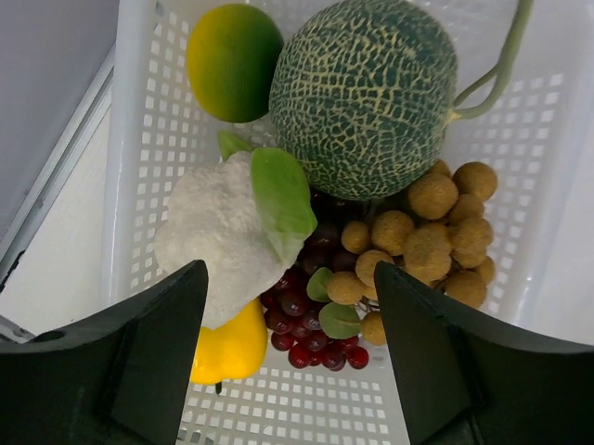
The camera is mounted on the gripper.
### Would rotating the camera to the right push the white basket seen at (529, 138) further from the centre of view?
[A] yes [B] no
[B]

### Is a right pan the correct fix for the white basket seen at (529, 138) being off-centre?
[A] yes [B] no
[A]

